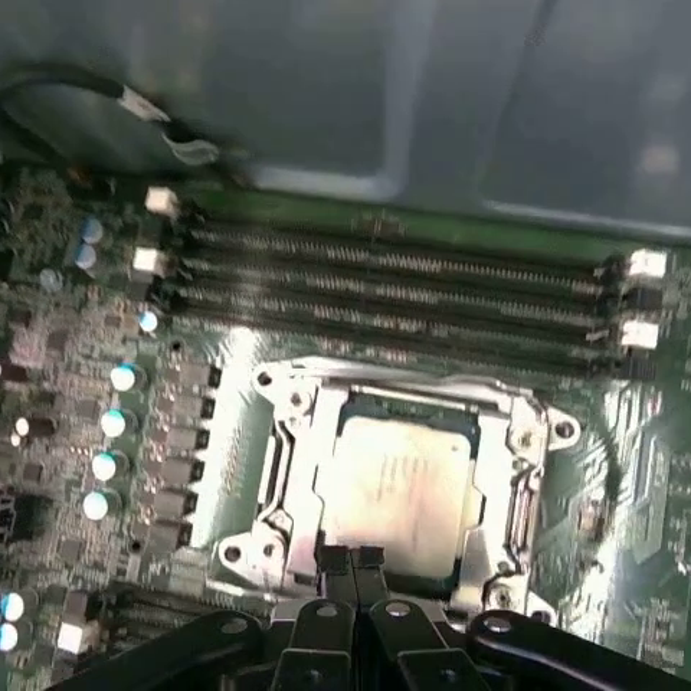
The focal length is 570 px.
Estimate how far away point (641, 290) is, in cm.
16.1
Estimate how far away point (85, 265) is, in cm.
19.0
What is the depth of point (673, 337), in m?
0.17
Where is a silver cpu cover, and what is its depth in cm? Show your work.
Pixel: (436, 493)
Edge pixels: (388, 572), (413, 372)
Size in the image = sqrt((413 - 388)^2 + (572 - 372)^2) = 202 px
Physical size: about 6.0 cm
Distance = focal length * physical size / size in the image = 570 * 6.0 / 202 = 16.9 cm
